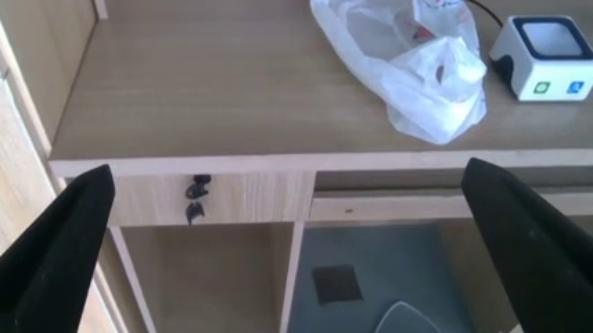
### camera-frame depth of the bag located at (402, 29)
Around 0.758 m.

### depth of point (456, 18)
Around 0.673 m.

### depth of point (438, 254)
Around 1.288 m.

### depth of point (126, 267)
Around 0.715 m.

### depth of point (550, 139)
Around 0.625 m.

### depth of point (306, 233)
Around 1.287 m.

